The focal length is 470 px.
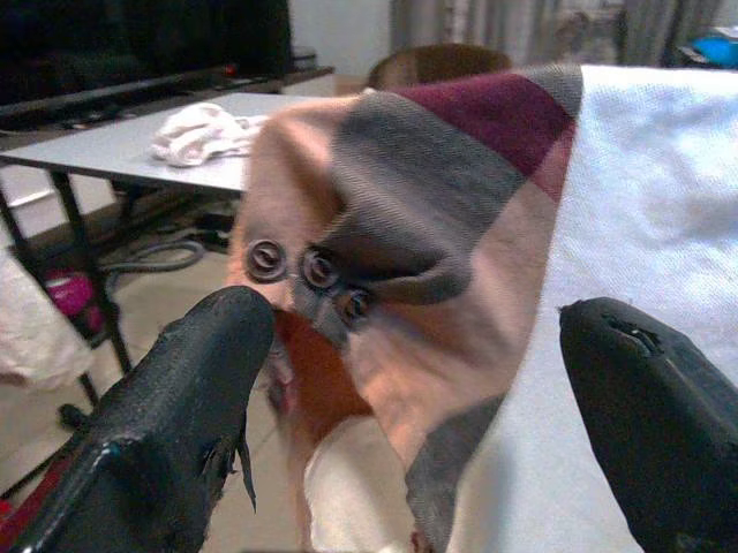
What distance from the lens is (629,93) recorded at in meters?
0.12

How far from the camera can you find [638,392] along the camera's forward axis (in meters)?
0.07

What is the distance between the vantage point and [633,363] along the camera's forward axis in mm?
75

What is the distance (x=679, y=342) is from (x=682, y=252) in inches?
2.99

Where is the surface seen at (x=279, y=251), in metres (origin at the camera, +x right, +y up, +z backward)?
(-0.022, 0.006, -0.117)

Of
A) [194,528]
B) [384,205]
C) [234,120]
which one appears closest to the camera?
[194,528]

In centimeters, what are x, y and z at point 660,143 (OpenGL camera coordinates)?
(7.8, 3.5, -12.5)

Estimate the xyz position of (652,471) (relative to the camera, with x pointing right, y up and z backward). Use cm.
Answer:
(4.3, -3.0, -7.0)

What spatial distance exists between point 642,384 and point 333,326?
0.227 ft

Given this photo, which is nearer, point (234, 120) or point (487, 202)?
point (487, 202)

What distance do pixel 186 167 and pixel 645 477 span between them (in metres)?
0.78

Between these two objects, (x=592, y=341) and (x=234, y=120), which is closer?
(x=592, y=341)

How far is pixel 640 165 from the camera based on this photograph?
0.13 m

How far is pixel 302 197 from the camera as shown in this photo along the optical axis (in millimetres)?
115

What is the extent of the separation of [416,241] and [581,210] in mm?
50

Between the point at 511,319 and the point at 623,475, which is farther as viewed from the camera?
the point at 511,319

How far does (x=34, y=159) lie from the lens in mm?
806

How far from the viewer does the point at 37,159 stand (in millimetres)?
806

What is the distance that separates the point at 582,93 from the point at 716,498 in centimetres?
9.1

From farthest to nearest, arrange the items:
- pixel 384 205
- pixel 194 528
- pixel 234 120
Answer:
pixel 234 120
pixel 384 205
pixel 194 528

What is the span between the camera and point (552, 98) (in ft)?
0.37

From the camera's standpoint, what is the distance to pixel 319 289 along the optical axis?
0.381 feet
